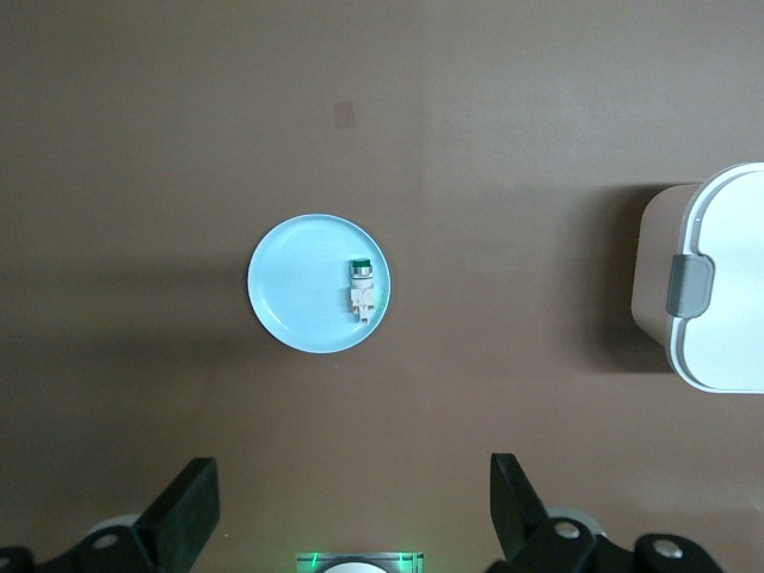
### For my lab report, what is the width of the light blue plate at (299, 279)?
18.4 centimeters

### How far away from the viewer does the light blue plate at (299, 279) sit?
61.0 centimeters

